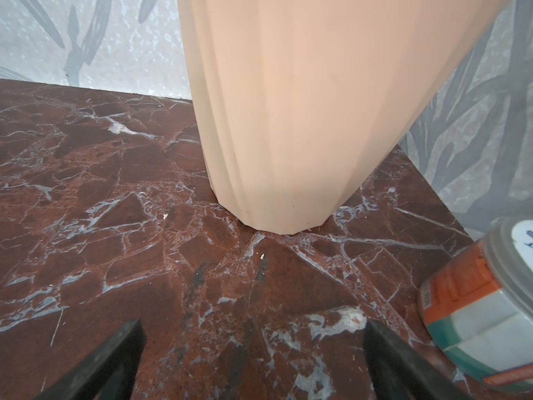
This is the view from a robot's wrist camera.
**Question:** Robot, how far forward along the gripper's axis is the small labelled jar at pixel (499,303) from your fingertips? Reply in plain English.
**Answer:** Projected onto the approach axis, the distance from the fingertips to the small labelled jar at pixel (499,303) comes to 3.3 centimetres.

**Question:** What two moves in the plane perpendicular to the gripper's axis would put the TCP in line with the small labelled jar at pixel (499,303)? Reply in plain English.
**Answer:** To center the small labelled jar at pixel (499,303) on the tool axis, the gripper moves 15.4 centimetres to the right and 2.6 centimetres down.

